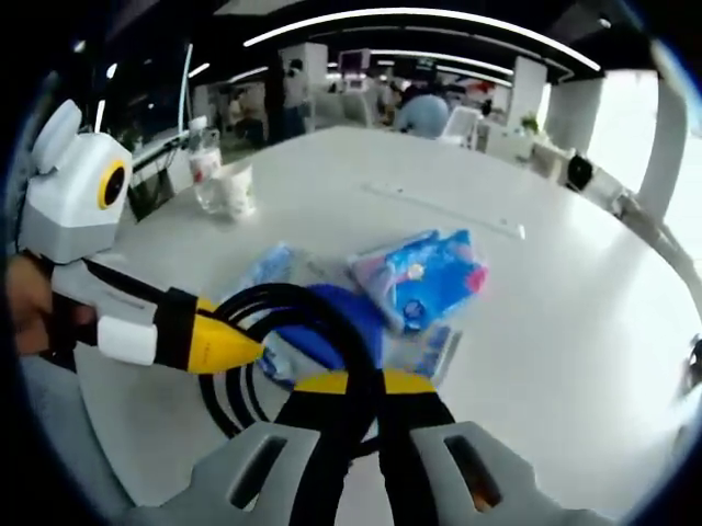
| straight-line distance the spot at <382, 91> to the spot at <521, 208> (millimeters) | 2125 |
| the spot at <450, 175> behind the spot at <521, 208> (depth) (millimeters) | 85 |
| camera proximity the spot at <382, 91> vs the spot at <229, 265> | spot at <229, 265> |
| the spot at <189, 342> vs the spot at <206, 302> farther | spot at <206, 302> |
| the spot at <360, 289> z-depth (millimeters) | 227 |
